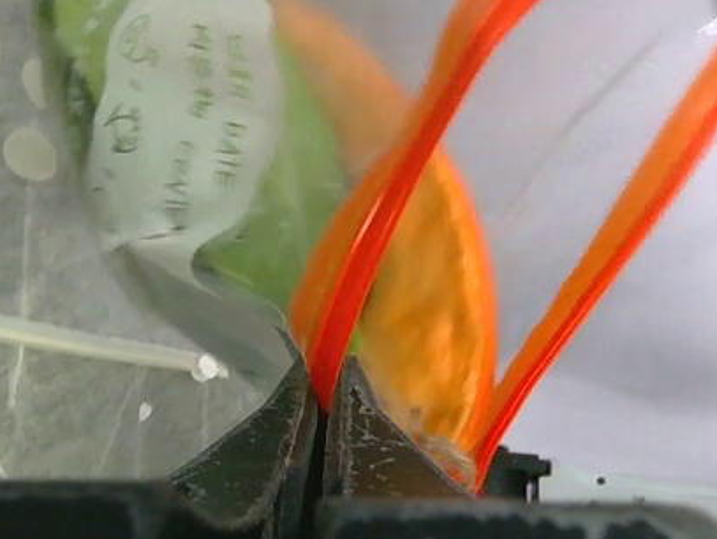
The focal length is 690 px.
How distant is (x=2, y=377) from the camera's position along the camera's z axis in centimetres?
33.3

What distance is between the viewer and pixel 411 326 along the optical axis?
0.485 feet

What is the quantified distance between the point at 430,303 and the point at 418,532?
116 millimetres

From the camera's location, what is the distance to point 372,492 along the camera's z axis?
82mm

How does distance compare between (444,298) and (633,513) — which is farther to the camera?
(444,298)

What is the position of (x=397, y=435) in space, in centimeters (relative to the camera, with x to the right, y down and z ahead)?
(0.6, 2.5, 10.4)

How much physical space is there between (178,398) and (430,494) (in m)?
0.36

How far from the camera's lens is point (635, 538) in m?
0.03

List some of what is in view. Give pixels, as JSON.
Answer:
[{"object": "orange zipper", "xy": [407, 140]}]

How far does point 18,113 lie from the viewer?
364mm

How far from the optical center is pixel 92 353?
37.7 centimetres

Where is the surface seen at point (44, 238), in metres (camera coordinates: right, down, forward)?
(-0.166, -0.016, 0.365)

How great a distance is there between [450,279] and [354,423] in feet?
0.16

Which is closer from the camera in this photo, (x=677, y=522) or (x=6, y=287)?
(x=677, y=522)

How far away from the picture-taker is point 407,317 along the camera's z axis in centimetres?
14.8

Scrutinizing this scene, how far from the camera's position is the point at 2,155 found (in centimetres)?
35.3

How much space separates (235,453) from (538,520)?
6.8cm

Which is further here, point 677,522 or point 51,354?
point 51,354
